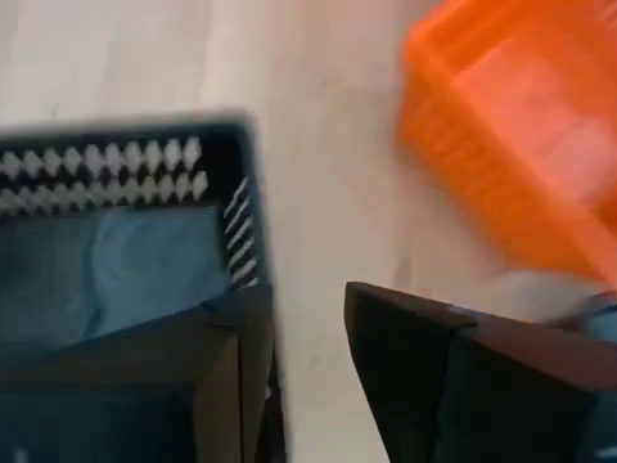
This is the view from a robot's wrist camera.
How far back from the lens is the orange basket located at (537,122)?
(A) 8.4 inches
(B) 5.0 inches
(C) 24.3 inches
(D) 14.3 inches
A
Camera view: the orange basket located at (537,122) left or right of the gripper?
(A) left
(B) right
B
